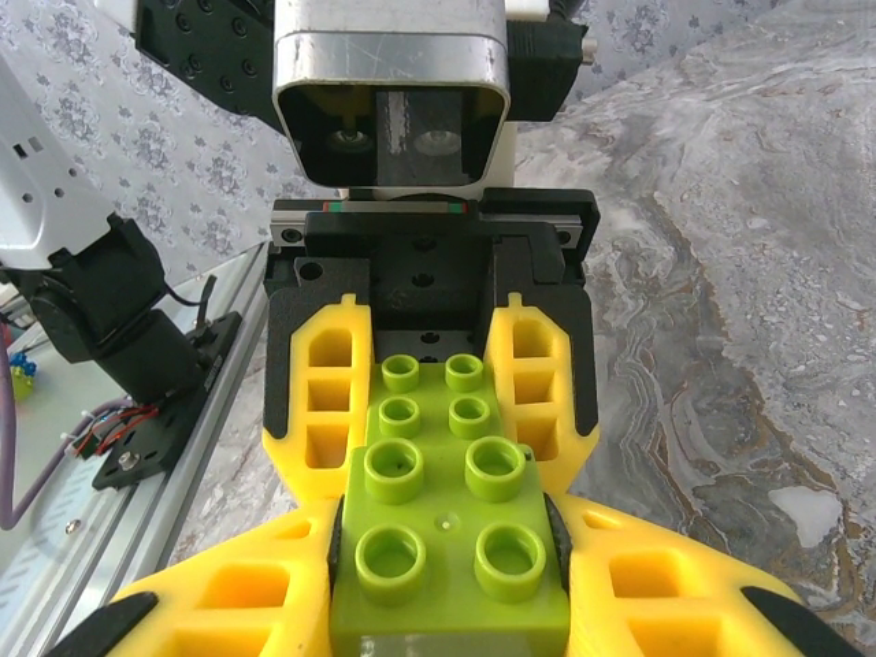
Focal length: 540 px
distance camera to the green toy block at <448, 568>: 7.3 centimeters.
